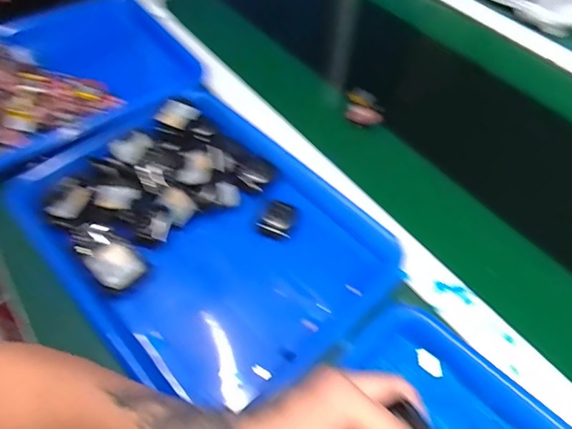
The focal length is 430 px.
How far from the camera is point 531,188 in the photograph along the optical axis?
89.7 centimetres

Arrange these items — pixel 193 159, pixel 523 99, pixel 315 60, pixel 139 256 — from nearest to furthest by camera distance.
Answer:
pixel 139 256
pixel 193 159
pixel 523 99
pixel 315 60

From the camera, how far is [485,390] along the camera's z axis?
0.34 metres

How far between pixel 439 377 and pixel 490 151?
67.9 centimetres

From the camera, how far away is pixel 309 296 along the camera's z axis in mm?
393

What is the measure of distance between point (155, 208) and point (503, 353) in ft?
1.15

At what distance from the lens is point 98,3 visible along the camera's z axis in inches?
24.05

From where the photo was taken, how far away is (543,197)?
0.89 meters

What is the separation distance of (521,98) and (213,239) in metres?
0.73

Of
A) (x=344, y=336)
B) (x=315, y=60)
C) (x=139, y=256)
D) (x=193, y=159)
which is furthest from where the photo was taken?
(x=315, y=60)

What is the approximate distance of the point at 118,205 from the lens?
415mm

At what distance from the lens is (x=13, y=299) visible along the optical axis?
73.6 centimetres

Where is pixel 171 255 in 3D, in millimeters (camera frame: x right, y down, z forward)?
(-110, 39, 412)

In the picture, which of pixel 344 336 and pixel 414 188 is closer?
pixel 344 336

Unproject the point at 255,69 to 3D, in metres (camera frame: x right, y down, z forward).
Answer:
(-0.067, -0.312, 0.920)

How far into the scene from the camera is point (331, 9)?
87.6 cm

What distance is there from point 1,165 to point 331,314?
1.221ft

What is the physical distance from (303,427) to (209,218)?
0.801 feet

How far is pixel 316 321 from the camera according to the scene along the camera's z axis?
1.238 feet

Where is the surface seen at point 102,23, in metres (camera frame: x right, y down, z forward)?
(-0.272, -0.282, 0.633)

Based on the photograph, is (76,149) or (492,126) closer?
(76,149)

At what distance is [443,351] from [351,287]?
9.3 centimetres
